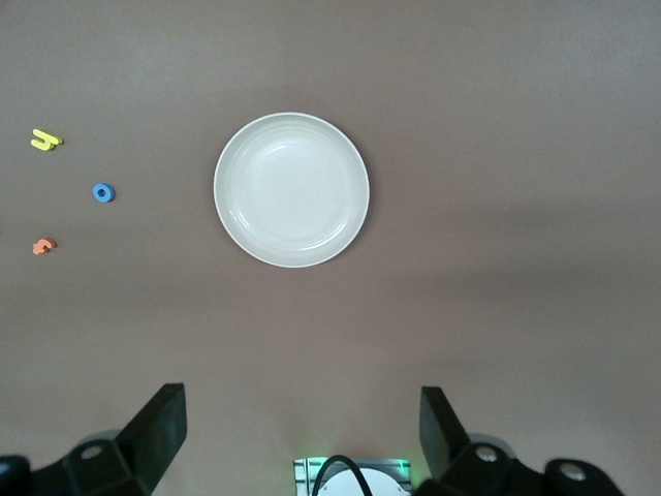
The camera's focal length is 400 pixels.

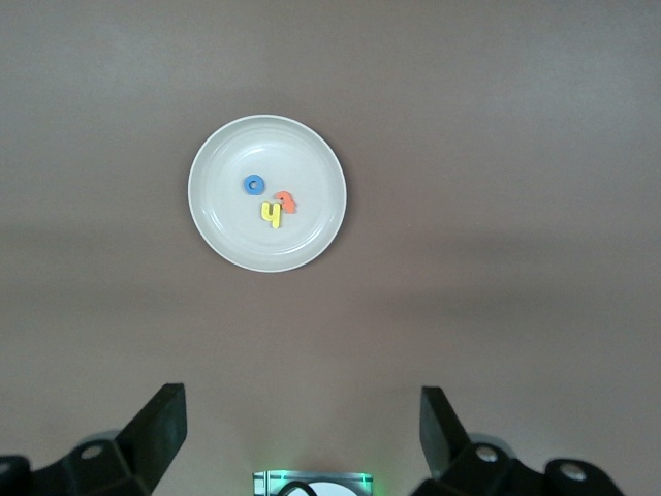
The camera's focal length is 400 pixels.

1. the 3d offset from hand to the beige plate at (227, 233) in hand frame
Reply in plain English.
Looks like 13 centimetres to the left, 4 centimetres up and 38 centimetres forward.
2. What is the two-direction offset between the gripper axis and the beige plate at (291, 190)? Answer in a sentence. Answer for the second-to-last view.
Translate 4 centimetres to the left and 9 centimetres up.
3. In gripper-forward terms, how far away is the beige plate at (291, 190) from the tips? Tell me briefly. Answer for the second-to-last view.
38 centimetres.
